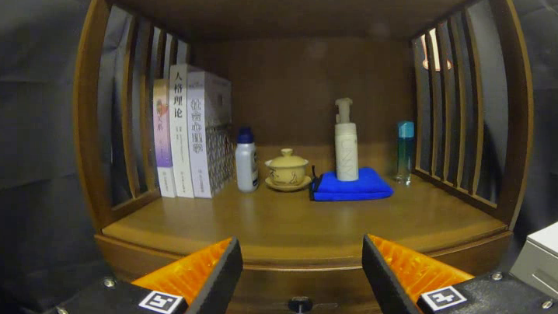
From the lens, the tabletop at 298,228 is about 0.32 meters away.
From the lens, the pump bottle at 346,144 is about 0.47 meters away.
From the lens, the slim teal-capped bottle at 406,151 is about 0.46 meters away.
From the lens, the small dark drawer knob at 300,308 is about 0.24 meters away.
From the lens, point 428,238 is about 0.25 meters away.
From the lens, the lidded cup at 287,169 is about 0.45 meters away.
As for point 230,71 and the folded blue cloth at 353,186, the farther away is point 230,71.
